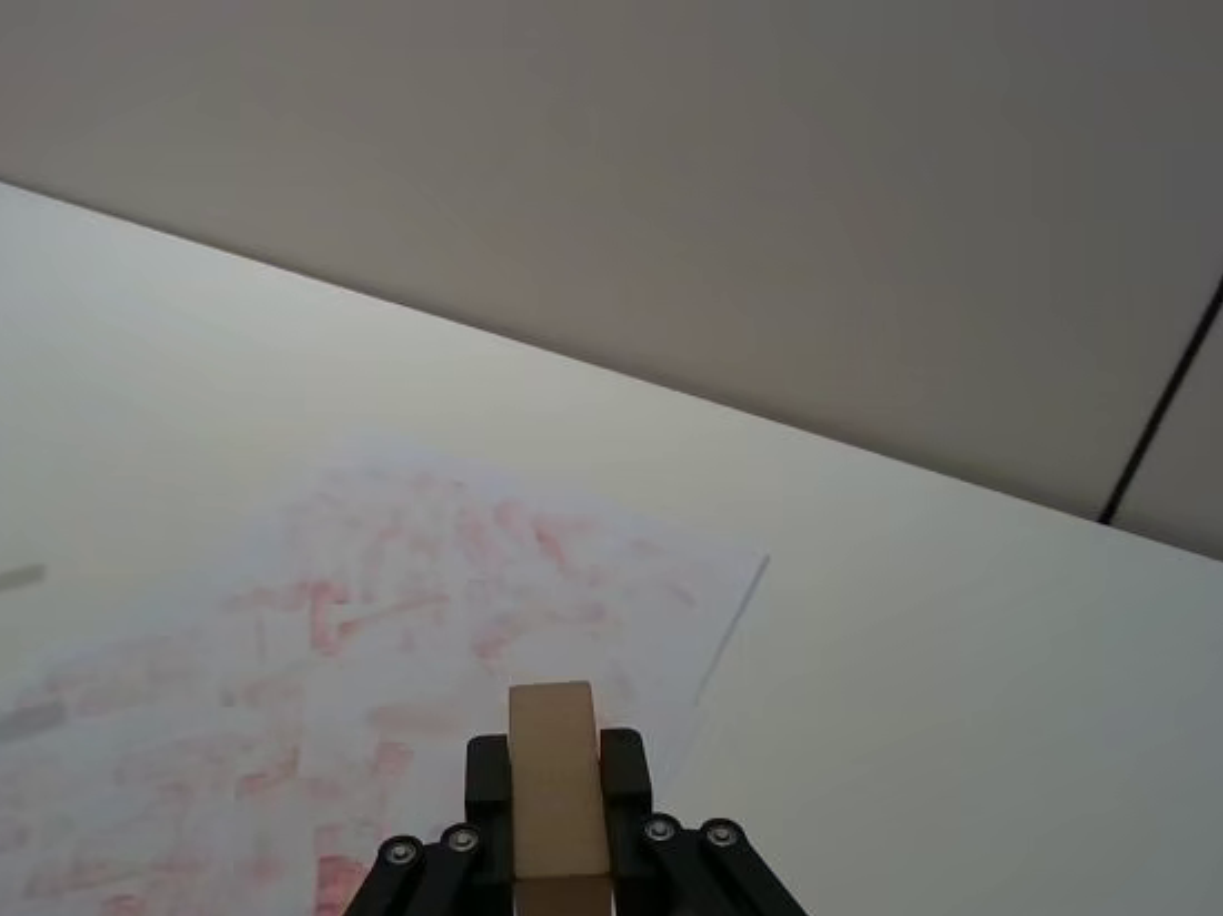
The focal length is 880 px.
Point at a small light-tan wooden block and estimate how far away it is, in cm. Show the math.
Location: (557, 812)
Opposite edges: (512, 814), (603, 807)
Size in pixels = √((603 − 512)² + (814 − 807)²) = 91 px
True size ≈ 1.6 cm
Depth = focal length × true size ÷ size in pixels = 880 × 1.6 ÷ 91 = 15.5 cm
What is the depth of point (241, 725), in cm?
28.9
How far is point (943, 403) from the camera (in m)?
0.40
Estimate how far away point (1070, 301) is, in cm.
35.3
